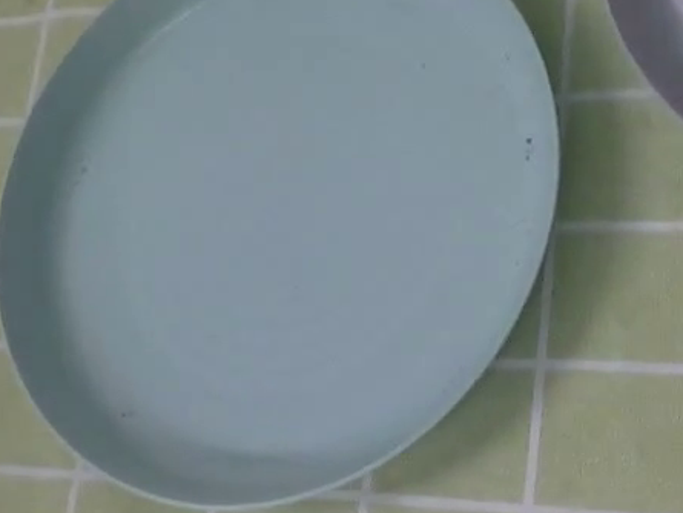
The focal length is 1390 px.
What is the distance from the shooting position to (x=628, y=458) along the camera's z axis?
361mm

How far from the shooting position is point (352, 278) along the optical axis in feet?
1.343

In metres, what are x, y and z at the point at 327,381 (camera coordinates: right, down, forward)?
(-0.004, 0.036, 0.403)

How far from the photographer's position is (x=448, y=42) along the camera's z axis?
41.7 centimetres

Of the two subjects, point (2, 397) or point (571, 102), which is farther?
point (2, 397)

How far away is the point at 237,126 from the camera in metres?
0.443

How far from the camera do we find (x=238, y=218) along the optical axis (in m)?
0.433

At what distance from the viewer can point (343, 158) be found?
42.3cm

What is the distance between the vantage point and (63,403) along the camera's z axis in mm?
424

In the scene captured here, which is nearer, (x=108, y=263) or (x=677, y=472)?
(x=677, y=472)

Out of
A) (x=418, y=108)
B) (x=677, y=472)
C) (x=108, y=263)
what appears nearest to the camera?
(x=677, y=472)

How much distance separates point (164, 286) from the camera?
0.437 metres

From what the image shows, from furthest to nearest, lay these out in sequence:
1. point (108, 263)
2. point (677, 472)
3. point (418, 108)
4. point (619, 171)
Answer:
point (108, 263) → point (418, 108) → point (619, 171) → point (677, 472)

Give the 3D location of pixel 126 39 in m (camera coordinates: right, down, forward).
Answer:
(-0.071, -0.072, 0.464)

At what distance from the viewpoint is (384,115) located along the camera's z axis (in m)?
0.421

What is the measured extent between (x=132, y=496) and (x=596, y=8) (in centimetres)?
20.1

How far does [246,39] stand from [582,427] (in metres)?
0.171

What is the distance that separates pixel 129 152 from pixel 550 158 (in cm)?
14.8

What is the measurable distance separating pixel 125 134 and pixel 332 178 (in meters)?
0.080

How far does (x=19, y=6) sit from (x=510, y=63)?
0.200m

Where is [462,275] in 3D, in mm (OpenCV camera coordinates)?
(34, 5, 393)

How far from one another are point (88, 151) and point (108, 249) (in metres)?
0.037
